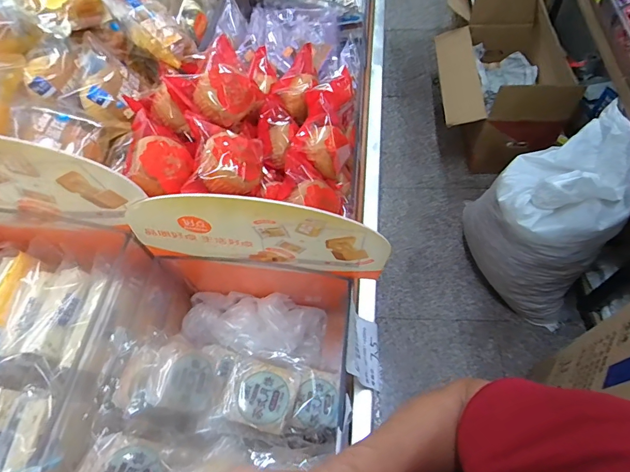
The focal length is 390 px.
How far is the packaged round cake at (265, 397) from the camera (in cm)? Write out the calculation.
Edges: (226, 386), (293, 405)
Actual span ~ 8.0 cm
Span in the image = sqrt((293 - 226)**2 + (405 - 386)**2) = 70 px
Depth = focal length * actual span / span in the image = 390 * 8.0 / 70 = 44.6 cm
